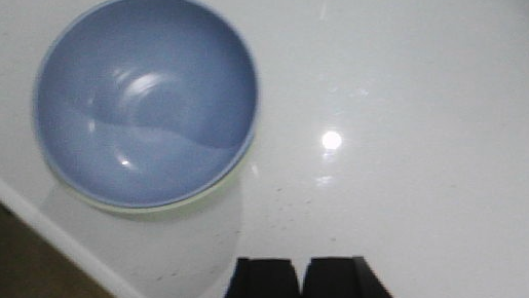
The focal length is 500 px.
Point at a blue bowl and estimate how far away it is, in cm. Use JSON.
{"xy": [147, 91], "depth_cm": 36.2}
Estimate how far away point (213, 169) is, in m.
0.34
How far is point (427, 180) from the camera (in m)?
0.38
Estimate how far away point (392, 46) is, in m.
0.44
